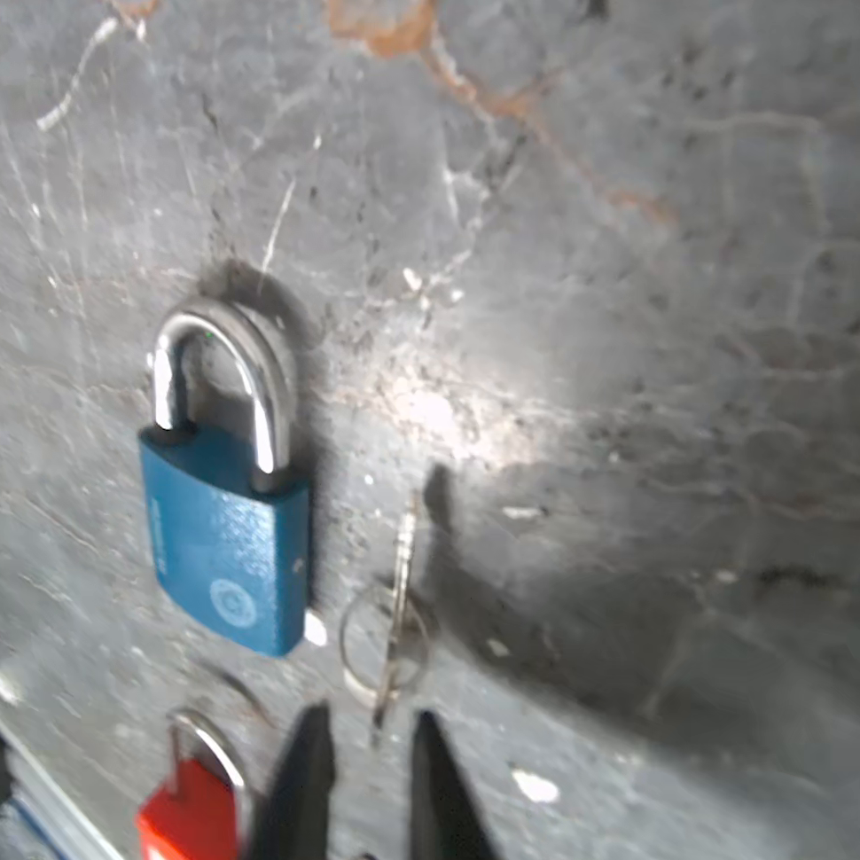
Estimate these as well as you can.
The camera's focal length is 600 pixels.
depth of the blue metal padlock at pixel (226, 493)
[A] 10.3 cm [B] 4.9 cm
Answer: A
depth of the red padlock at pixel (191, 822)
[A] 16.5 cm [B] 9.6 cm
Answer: A
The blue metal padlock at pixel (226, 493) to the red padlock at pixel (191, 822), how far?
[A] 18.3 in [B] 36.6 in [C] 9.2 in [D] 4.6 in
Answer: D
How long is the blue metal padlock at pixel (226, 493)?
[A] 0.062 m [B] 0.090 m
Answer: A
